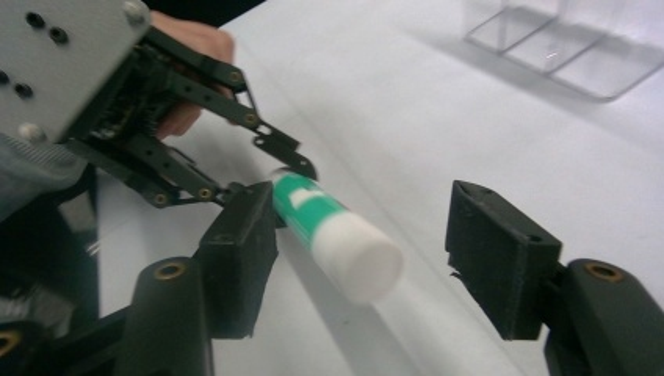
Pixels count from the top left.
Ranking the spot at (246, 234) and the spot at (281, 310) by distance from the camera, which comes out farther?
spot at (281, 310)

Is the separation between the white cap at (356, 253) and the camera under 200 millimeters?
Yes.

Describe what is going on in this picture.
A linkage gripper near a person's hand holds a green and white tube above a white surface, between the open black jaws of the gripper in the foreground, with a wire rack at the upper right.

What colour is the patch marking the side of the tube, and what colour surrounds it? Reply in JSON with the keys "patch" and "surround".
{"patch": "white", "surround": "green"}

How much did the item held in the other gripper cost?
The photo doesn't show its price, so I can't tell.

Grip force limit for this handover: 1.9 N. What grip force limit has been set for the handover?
1.9 N

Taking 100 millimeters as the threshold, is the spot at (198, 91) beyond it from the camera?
Yes.

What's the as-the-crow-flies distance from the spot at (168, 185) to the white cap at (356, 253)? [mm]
113

